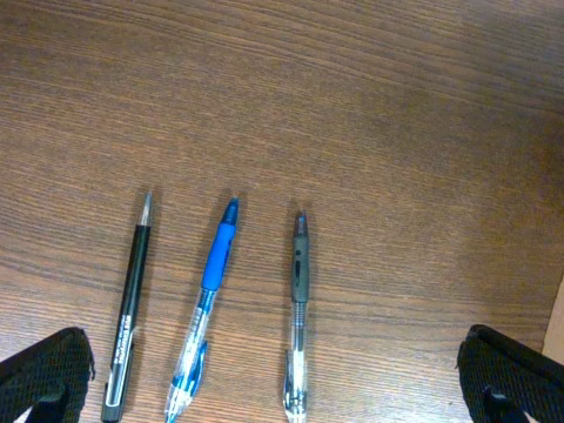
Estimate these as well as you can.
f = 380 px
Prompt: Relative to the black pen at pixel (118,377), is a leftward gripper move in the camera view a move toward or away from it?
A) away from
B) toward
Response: B)

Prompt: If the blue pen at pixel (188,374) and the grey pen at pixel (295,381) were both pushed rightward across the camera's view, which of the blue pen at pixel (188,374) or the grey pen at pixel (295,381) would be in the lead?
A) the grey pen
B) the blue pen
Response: A)

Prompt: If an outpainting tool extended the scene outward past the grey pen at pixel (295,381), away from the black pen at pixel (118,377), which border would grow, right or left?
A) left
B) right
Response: B)

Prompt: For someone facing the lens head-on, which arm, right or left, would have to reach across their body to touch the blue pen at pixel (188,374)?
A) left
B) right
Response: A)

